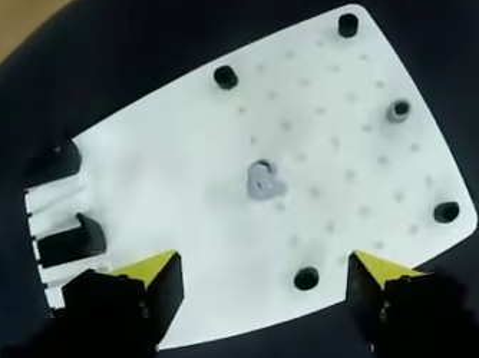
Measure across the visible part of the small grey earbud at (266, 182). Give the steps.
Actual size ≈ 1.8 cm
Edge pixels: (266, 161), (266, 199)
Size in pixels = 199 - 161 = 38 px
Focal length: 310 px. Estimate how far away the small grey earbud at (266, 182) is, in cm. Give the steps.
Distance from the camera = focal length · actual size / size in pixels = 310 · 1.8 / 38 = 14.7 cm
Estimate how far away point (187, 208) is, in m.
0.17
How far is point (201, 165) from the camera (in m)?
0.17
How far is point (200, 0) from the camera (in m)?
0.21
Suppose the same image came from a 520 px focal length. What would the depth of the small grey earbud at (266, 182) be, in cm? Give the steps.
Distance from the camera = focal length · actual size / size in pixels = 520 · 1.8 / 38 = 24.6 cm
